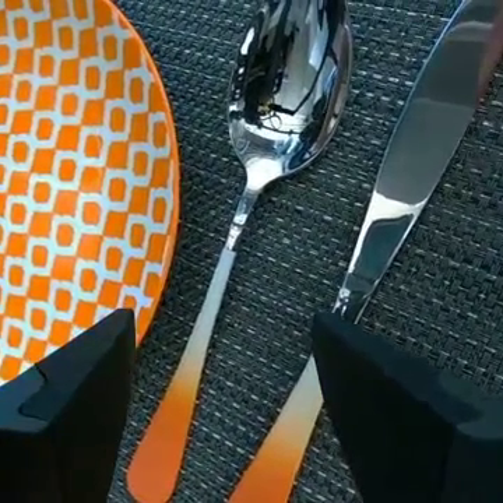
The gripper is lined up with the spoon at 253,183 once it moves 13 mm right and 23 mm up.
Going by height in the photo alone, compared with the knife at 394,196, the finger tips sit lower.
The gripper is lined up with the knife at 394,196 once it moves 57 mm right and 22 mm up.
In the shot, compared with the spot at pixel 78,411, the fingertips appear higher.
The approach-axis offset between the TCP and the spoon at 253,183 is 64 mm.
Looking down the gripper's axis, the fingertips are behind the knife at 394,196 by 48 mm.
